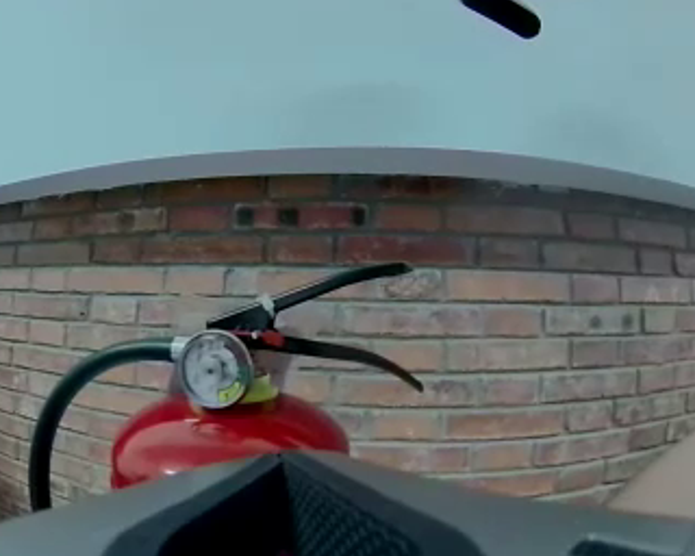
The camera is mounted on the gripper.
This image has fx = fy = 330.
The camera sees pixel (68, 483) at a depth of 46.8 centimeters.
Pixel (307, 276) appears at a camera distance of 54.7 centimeters.
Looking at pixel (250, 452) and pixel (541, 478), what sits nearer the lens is pixel (250, 452).
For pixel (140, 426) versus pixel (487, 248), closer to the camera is pixel (140, 426).
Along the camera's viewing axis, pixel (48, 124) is 39.8 centimeters out.
